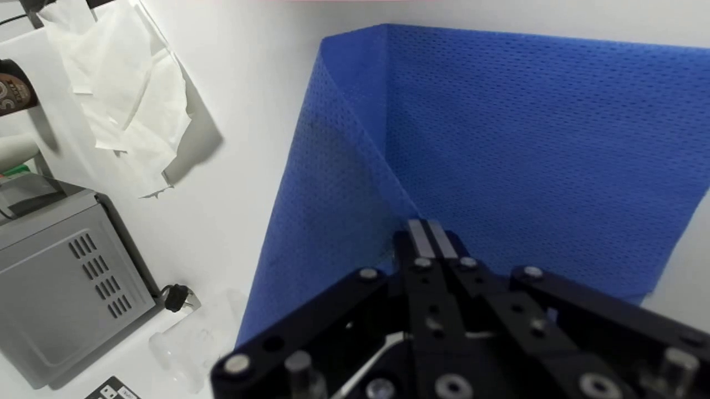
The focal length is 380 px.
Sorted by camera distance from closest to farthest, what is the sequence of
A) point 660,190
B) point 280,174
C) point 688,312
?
1. point 660,190
2. point 688,312
3. point 280,174

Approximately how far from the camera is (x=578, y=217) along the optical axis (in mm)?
244

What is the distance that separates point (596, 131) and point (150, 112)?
45.7 cm

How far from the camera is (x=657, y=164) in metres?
0.207

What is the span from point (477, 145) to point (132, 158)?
505 mm

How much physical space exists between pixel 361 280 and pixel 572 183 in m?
0.183

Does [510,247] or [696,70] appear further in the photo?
[510,247]

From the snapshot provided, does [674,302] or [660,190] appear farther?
[674,302]

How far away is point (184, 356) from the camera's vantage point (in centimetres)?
52.4

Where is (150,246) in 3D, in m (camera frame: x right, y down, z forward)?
(-0.381, 0.091, 0.728)

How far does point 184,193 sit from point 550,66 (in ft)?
1.582

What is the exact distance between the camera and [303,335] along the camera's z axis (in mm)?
93

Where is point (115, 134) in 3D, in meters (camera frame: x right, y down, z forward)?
(-0.335, -0.093, 0.544)

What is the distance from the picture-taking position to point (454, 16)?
230 mm

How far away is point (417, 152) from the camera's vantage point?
0.288m

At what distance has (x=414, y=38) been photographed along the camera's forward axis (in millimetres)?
247

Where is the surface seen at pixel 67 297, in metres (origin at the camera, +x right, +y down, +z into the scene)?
(-0.509, 0.178, 0.686)

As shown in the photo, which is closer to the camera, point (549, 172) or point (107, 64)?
point (549, 172)

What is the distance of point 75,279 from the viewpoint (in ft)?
2.277

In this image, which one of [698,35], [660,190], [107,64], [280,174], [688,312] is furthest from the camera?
[107,64]

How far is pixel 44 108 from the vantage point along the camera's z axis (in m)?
0.696

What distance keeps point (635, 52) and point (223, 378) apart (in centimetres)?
22.8

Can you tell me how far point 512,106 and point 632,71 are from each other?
0.196 ft
